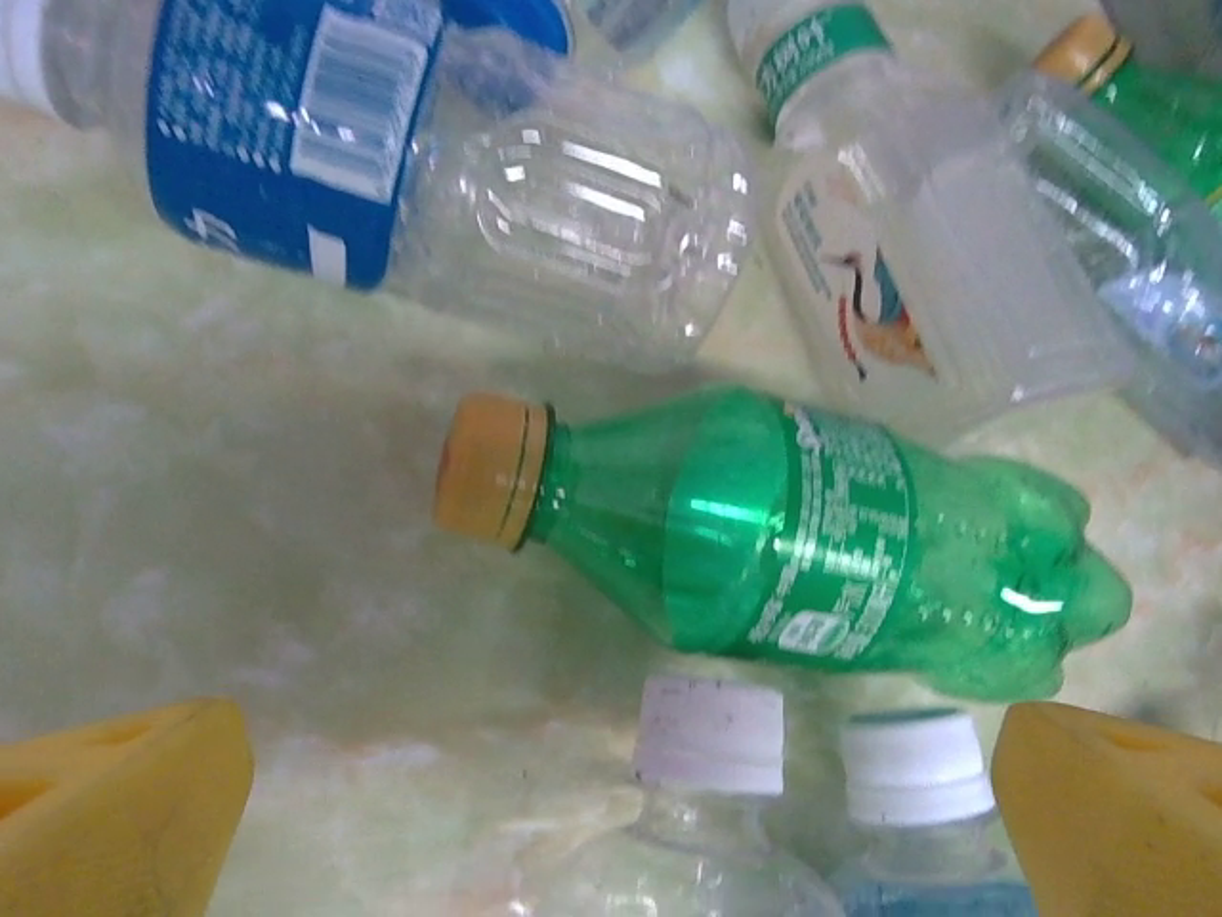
Of the orange cap at (489, 469) and the green bottle at (770, 530), how many sit further left in the photo than the green bottle at (770, 530): one or none?
one
If someone who confuses left with right were asked to point at the object on the left here, which would they point at, the orange cap at (489, 469) or the green bottle at (770, 530)?
the green bottle
